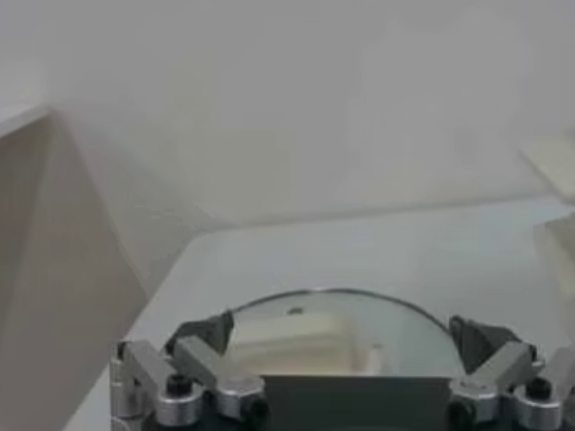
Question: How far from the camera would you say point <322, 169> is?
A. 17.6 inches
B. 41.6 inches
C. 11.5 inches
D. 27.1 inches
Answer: D

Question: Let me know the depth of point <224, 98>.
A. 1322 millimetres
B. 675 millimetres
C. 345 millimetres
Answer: B

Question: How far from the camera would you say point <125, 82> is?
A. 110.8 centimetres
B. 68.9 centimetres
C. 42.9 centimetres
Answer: B

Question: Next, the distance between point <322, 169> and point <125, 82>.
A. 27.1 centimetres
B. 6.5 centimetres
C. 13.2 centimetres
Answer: A

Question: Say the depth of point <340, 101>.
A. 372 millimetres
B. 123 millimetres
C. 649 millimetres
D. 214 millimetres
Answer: C

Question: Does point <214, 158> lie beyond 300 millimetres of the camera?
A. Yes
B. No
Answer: A

